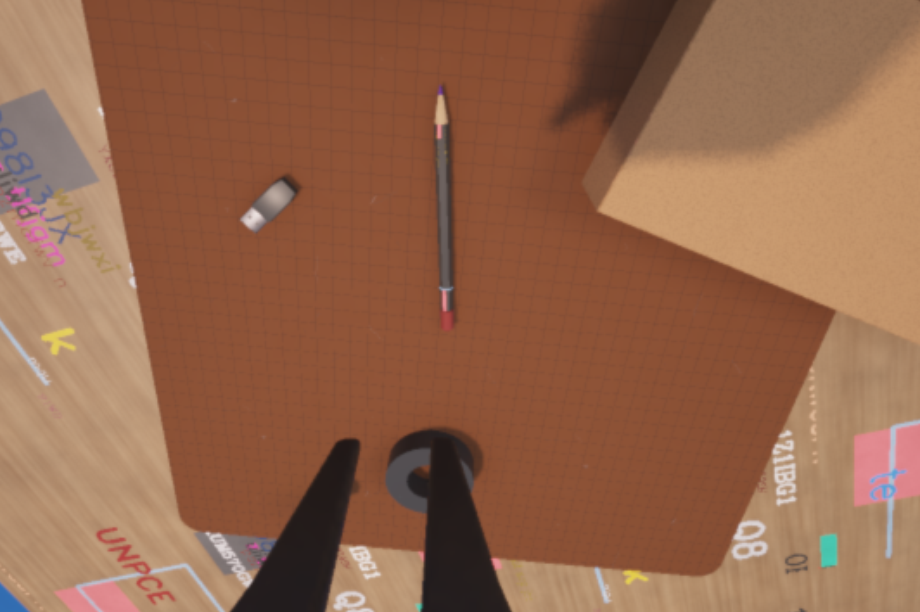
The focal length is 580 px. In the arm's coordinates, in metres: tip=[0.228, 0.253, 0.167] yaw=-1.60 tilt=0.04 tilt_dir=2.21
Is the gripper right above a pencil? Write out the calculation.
Pencil: at (443, 211)
Where the gripper would land: (436, 215)
Offset right in the picture ≈ 0.005 m
Offset up in the picture ≈ 0.005 m
Picture right, in the arm's axes = (cos(yaw), sin(yaw)) = (cos(-1.60), sin(-1.60)) = (-0.029, -1.000)
Picture up, in the arm's axes = (-sin(yaw), cos(yaw)) = (1.000, -0.029)
Move = offset right × picture right + offset up × picture up = 0.005 × (-0.029, -1.000) + 0.005 × (1.000, -0.029) = (0.005, -0.005) m
New position = tip + move = (0.228, 0.253) + (0.005, -0.005) = (0.233, 0.248) m
Length of the move = √(0.005² + (-0.005)²) = 0.007 m
Lined up (within 0.02 m)? 0.007 < 0.02, so yes
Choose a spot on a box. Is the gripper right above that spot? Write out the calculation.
Box: at (851, 151)
Where the gripper would land: (436, 215)
Offset right in the picture ≈ 0.194 m
Offset up in the picture ≈ 0.048 m
Picture right, in the arm's axes = (cos(yaw), sin(yaw)) = (cos(-1.60), sin(-1.60)) = (-0.029, -1.000)
Picture up, in the arm's axes = (-sin(yaw), cos(yaw)) = (1.000, -0.029)
Move = offset right × picture right + offset up × picture up = 0.194 × (-0.029, -1.000) + 0.048 × (1.000, -0.029) = (0.042, -0.195) m
New position = tip + move = (0.228, 0.253) + (0.042, -0.195) = (0.270, 0.058) m
Length of the move = √(0.042² + (-0.195)²) = 0.199 m
Lined up (within 0.02 m)? 0.199 ≥ 0.02, so no
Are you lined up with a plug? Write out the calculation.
Plug: at (270, 204)
Where the gripper would land: (436, 215)
Offset right in the picture ≈ -0.093 m
Offset up in the picture ≈ 0.009 m
Picture right, in the arm's axes = (cos(yaw), sin(yaw)) = (cos(-1.60), sin(-1.60)) = (-0.029, -1.000)
Picture up, in the arm's axes = (-sin(yaw), cos(yaw)) = (1.000, -0.029)
Move = offset right × picture right + offset up × picture up = -0.093 × (-0.029, -1.000) + 0.009 × (1.000, -0.029) = (0.012, 0.093) m
New position = tip + move = (0.228, 0.253) + (0.012, 0.093) = (0.240, 0.346) m
Length of the move = √(0.012² + 0.093²) = 0.094 m
Lined up (within 0.02 m)? 0.094 ≥ 0.02, so no
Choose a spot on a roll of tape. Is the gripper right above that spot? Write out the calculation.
Roll of tape: at (415, 455)
Where the gripper would land: (436, 215)
Offset right in the picture ≈ -0.017 m
Offset up in the picture ≈ -0.167 m
Picture right, in the arm's axes = (cos(yaw), sin(yaw)) = (cos(-1.60), sin(-1.60)) = (-0.029, -1.000)
Picture up, in the arm's axes = (-sin(yaw), cos(yaw)) = (1.000, -0.029)
Move = offset right × picture right + offset up × picture up = -0.017 × (-0.029, -1.000) + (-0.167) × (1.000, -0.029) = (-0.167, 0.022) m
New position = tip + move = (0.228, 0.253) + (-0.167, 0.022) = (0.061, 0.275) m
Length of the move = √((-0.167)² + 0.022²) = 0.168 m
Lined up (within 0.02 m)? 0.168 ≥ 0.02, so no
